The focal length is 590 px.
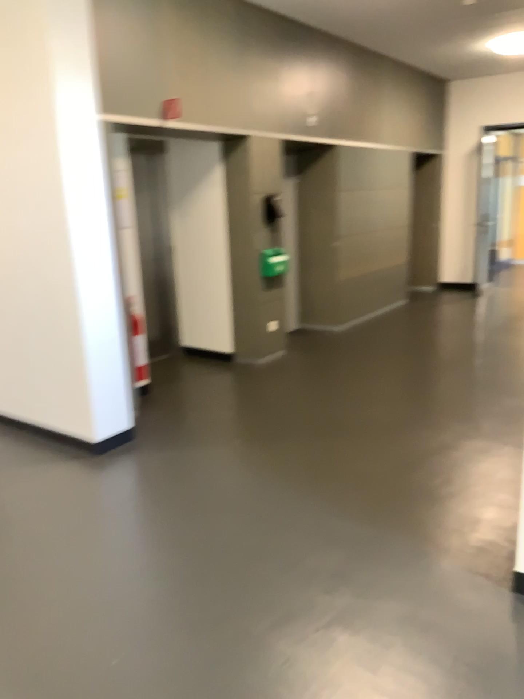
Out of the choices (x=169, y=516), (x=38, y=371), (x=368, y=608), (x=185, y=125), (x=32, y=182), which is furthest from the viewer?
(x=185, y=125)

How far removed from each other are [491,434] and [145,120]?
10.3 feet

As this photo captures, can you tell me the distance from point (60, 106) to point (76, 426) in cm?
193

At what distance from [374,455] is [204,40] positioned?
338 centimetres

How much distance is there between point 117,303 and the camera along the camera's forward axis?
4016 millimetres

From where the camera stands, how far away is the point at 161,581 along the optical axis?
247cm

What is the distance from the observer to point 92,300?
3637 mm

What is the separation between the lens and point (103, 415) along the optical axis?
3803 millimetres

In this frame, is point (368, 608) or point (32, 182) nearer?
point (368, 608)

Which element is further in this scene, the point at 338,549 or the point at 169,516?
the point at 169,516

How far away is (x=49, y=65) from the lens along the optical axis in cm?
325

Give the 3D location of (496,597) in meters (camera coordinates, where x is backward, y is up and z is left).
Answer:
(-2.28, -0.99, -0.91)

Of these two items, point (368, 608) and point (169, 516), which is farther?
point (169, 516)

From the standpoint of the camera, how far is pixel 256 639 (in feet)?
6.95

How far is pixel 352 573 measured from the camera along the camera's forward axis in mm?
2465

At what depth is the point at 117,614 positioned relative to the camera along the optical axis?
2.28 metres

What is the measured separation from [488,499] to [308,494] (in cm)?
92

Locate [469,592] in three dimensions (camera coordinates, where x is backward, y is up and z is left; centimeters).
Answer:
(-231, -98, -82)

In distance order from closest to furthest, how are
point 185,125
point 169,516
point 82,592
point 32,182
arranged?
point 82,592 → point 169,516 → point 32,182 → point 185,125

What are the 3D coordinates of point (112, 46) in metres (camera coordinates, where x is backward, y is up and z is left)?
(-3.89, 1.95, 0.98)

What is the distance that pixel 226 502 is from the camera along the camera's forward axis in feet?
10.2

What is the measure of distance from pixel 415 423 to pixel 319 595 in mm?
1978

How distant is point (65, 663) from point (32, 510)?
3.93 ft
